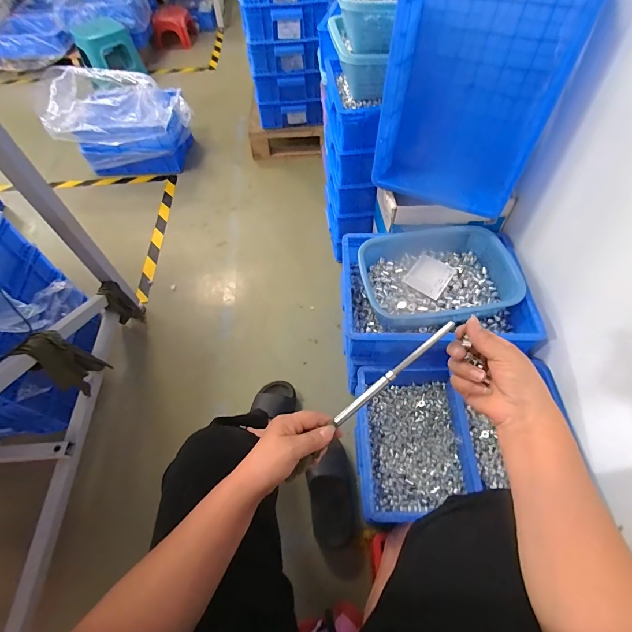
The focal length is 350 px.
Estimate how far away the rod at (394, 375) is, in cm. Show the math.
Endpoints: (333, 424), (454, 322)
Actual size ≈ 18.7 cm
Size in the image = √((454 − 333)² + (424 − 322)²) = 158 px
Distance = focal length × actual size / size in the image = 350 × 18.7 / 158 = 41.4 cm
